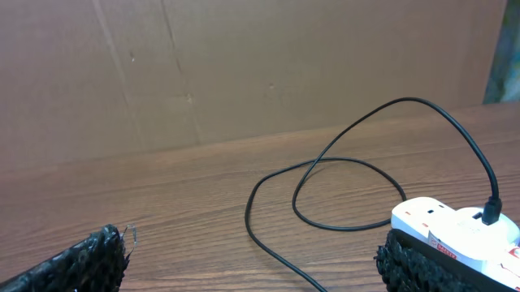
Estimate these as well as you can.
gripper advance to level with the white adapter at pixel (481, 244) = 3.8 inches
Up/down to aim the gripper at the white adapter at pixel (481, 244) (camera frame) = down
the white adapter at pixel (481, 244) offset left or right of the gripper = 7.5 inches to the right
